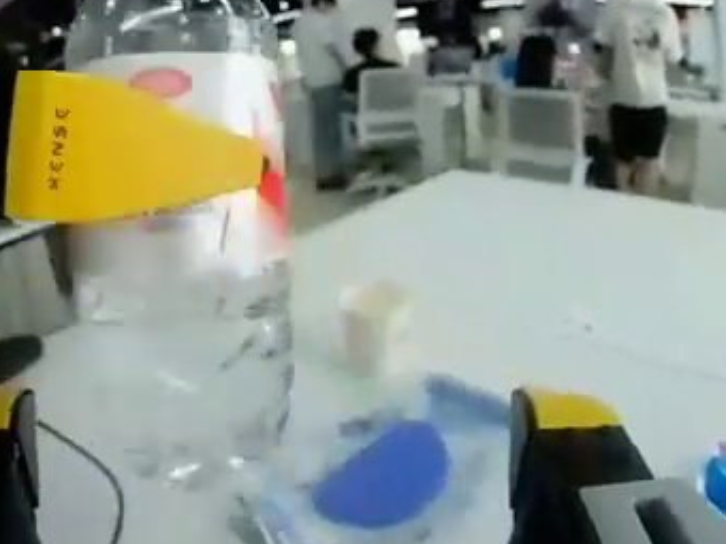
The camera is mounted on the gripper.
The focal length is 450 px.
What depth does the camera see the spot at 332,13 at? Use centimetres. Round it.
322 cm
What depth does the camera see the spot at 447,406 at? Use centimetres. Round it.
37 cm
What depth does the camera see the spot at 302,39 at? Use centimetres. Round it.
335 cm
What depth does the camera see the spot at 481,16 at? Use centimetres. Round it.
496 cm
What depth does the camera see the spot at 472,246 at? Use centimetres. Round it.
72 cm
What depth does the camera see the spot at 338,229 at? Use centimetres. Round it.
83 cm
